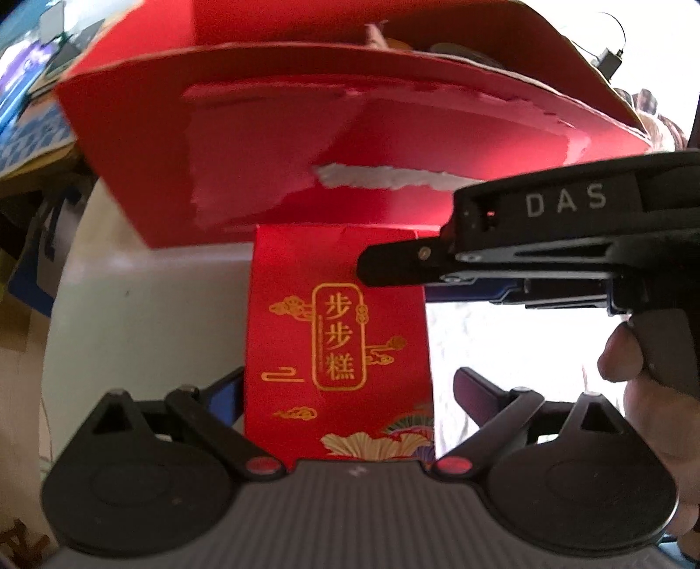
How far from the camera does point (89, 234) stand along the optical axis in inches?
6.87

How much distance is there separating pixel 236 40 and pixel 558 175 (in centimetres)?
28.8

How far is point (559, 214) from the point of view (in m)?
0.068

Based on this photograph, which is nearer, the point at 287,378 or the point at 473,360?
the point at 287,378

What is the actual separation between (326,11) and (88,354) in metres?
0.313

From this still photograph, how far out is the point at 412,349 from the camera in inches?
4.72

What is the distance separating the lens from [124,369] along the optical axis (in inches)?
5.89

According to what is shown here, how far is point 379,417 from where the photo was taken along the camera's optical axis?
0.112 meters

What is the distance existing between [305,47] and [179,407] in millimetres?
119

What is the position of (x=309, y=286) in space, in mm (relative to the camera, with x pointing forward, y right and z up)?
(127, -20, 1)

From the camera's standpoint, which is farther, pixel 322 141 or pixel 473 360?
pixel 473 360

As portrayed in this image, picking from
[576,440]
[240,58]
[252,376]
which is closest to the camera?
[576,440]

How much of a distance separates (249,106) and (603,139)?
0.180 metres

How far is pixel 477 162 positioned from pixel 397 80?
0.068m

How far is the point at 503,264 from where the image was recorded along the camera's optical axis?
9.5 centimetres

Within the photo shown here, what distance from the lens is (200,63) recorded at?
3.20 inches

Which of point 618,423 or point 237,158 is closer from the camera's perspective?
point 618,423

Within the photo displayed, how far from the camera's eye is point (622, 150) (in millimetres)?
136

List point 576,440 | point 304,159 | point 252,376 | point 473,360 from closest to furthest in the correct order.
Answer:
point 576,440 < point 252,376 < point 304,159 < point 473,360

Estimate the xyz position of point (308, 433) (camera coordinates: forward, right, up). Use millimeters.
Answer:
(109, -19, -52)

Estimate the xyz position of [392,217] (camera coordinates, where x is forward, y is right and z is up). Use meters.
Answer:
(0.191, 0.019, 0.043)

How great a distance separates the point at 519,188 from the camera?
7.6cm

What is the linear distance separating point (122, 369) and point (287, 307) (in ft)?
0.394
